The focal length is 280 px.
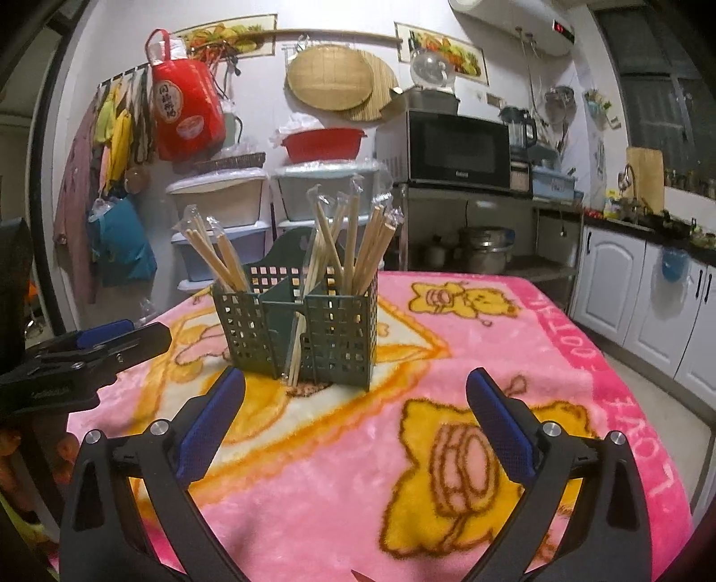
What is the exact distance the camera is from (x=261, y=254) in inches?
33.86

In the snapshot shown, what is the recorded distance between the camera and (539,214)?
4.675 feet

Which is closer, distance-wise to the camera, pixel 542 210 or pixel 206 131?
pixel 206 131

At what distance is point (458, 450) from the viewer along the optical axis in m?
0.19

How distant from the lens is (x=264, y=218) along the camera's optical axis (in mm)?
839

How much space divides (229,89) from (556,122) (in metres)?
1.97

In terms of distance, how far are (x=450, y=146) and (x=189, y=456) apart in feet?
3.25

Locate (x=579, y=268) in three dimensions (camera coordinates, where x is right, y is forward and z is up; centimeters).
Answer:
(129.2, 118.5, 14.9)

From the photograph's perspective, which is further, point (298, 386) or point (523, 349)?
point (523, 349)

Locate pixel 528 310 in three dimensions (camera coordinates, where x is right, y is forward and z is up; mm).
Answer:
(315, 429, -29)

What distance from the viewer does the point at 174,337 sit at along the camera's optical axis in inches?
15.48

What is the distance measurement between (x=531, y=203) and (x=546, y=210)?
2.002ft

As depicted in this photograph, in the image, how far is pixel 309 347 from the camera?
0.916ft

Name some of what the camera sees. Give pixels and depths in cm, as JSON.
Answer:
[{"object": "pink cartoon blanket", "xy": [492, 340], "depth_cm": 34.9}]

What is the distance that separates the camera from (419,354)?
1.101ft

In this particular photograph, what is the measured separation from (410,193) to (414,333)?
579mm

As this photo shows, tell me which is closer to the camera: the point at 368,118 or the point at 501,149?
the point at 501,149

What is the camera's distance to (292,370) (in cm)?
28.7
